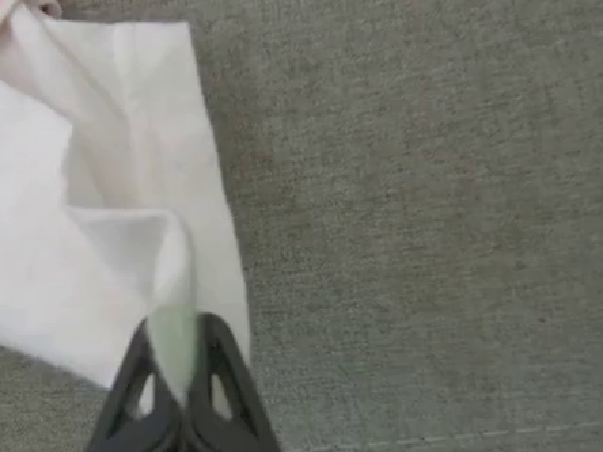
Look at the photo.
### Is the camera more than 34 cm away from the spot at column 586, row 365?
No.

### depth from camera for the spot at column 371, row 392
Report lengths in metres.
0.149 m.

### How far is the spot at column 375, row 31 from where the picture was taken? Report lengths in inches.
6.3 in.

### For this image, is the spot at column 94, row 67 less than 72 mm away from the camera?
No.

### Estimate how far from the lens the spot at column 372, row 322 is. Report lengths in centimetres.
15.0 cm.

